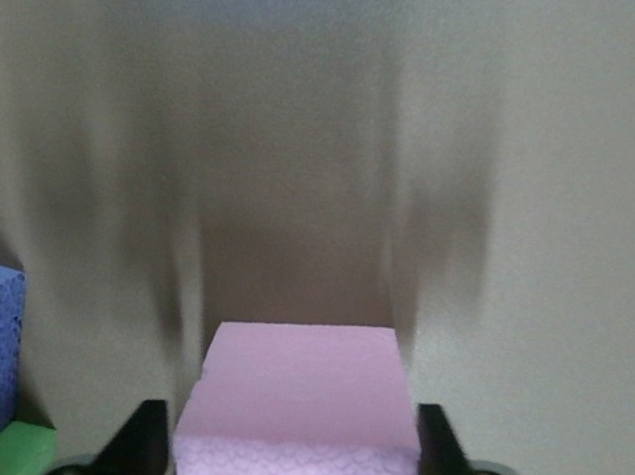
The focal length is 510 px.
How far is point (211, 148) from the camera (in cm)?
16.0
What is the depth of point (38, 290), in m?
0.174
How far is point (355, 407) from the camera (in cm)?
13.0
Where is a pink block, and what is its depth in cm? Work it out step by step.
Location: (296, 437)
Endpoints: (174, 439), (416, 439)
Size in pixels = 416 - 174 = 242 px
Actual size ~ 5.7 cm
Depth = focal length * actual size / size in pixels = 510 * 5.7 / 242 = 12.0 cm
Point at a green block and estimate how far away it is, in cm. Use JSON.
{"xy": [17, 457], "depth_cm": 17.3}
